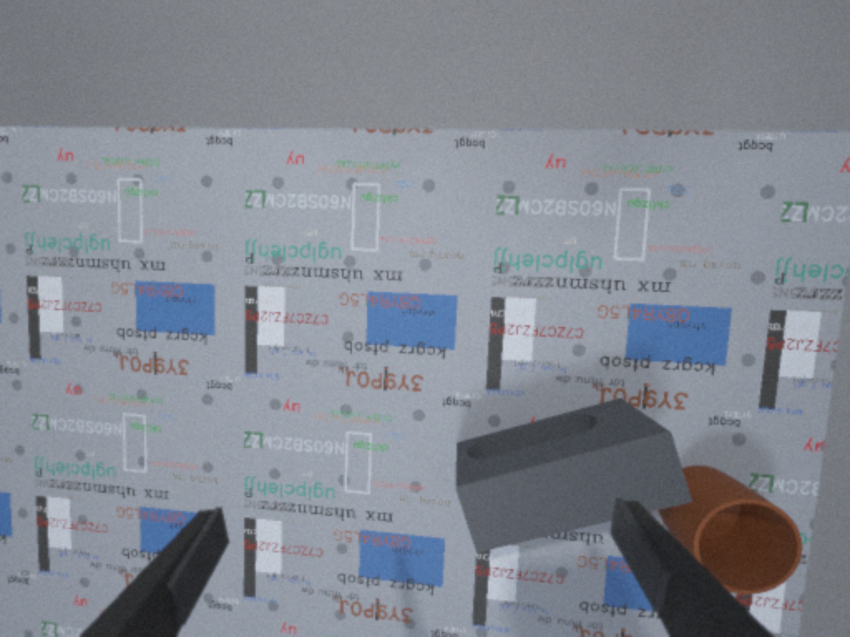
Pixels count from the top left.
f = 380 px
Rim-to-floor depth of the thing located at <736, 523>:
40 mm
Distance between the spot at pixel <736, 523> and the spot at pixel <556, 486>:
147 mm
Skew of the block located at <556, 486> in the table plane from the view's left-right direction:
18°
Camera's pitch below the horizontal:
83°
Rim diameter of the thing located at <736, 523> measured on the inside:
50 mm
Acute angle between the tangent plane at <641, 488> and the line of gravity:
90°
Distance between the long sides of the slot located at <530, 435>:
28 mm
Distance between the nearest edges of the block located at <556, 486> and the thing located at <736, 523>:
24 mm
